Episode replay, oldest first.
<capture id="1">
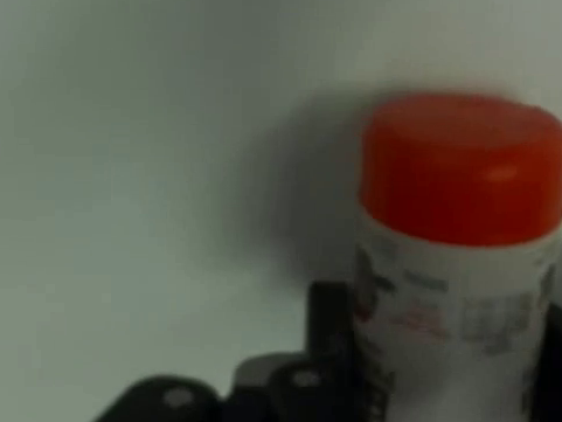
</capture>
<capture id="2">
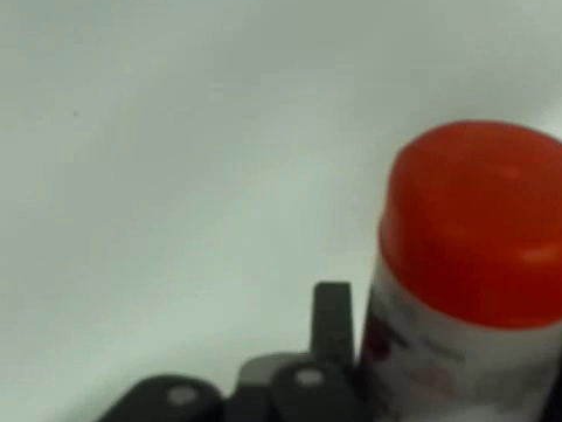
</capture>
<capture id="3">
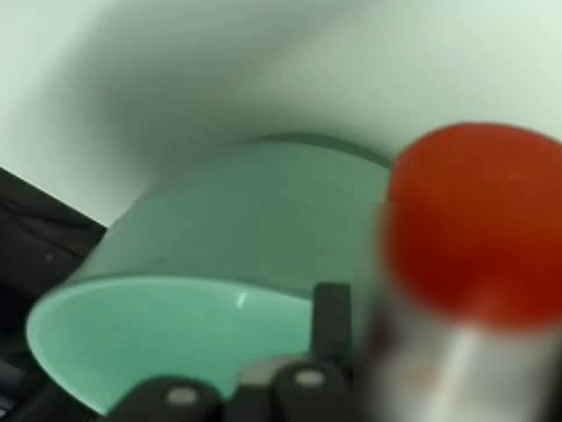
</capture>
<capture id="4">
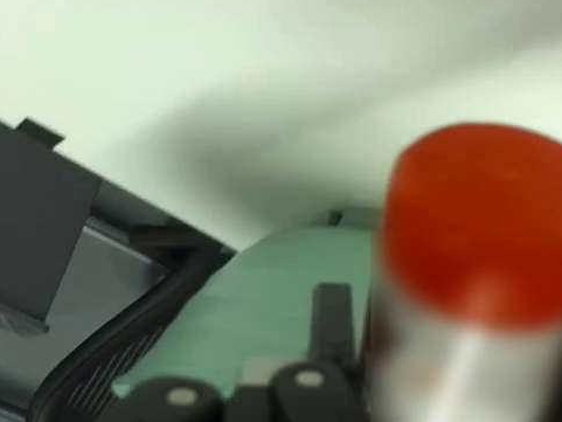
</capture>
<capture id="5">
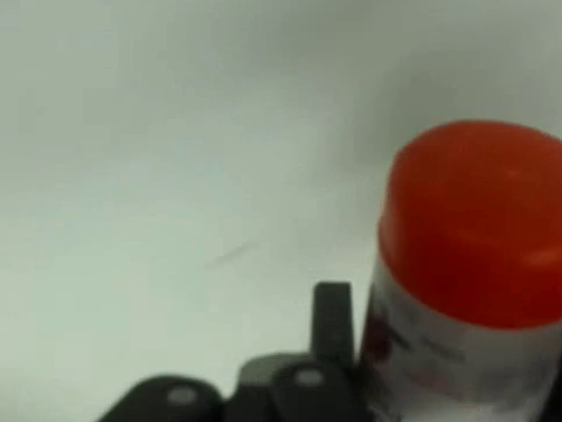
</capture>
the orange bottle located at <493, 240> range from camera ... 0.125 m
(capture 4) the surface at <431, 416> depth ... 0.141 m
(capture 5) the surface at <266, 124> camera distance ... 0.206 m
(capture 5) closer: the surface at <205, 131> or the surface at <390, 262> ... The surface at <390, 262>
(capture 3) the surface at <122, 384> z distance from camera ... 0.329 m
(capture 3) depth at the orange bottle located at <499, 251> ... 0.132 m
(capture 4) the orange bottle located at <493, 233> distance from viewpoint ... 0.125 m
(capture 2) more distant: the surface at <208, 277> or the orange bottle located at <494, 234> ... The surface at <208, 277>
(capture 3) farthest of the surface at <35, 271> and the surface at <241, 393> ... The surface at <35, 271>
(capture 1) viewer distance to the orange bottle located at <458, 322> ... 0.136 m
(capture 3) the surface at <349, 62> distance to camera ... 0.274 m
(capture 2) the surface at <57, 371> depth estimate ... 0.280 m
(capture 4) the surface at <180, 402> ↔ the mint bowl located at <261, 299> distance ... 0.150 m
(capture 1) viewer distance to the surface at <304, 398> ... 0.121 m
